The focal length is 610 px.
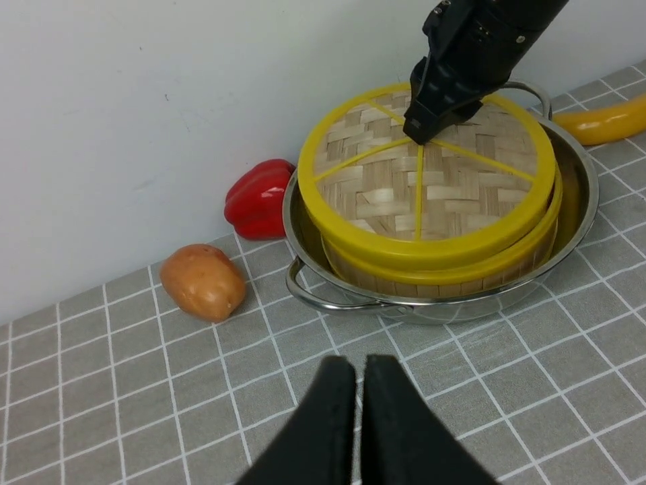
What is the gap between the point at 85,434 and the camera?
502 mm

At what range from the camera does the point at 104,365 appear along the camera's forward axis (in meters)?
0.551

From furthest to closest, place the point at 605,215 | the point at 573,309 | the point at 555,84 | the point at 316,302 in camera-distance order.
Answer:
the point at 555,84
the point at 605,215
the point at 573,309
the point at 316,302

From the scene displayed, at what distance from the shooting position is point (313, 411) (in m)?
0.092

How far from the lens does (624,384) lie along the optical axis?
45.3 cm

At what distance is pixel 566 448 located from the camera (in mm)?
424

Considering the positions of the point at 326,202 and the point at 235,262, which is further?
the point at 235,262

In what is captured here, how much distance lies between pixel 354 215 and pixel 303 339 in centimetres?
12.1

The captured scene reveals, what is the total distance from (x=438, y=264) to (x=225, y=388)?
20.5 cm

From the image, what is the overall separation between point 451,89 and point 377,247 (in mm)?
129

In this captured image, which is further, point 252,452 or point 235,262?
point 235,262

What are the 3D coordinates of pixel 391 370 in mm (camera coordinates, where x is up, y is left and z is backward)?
(-23, -12, -106)

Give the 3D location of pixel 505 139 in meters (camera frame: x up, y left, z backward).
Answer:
(0.088, -0.157, -0.517)

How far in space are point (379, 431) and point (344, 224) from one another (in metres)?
0.403

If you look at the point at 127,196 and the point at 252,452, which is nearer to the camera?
the point at 252,452

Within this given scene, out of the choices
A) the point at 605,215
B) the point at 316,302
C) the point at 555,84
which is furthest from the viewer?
the point at 555,84

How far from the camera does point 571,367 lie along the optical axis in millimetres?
471

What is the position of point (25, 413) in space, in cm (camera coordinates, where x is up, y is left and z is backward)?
(-14.7, 25.4, -53.0)

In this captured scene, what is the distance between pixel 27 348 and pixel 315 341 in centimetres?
27.7

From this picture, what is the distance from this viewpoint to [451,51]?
406mm

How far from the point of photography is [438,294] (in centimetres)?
47.7

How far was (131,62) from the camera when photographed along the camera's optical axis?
0.509m

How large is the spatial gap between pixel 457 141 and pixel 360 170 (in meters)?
0.087
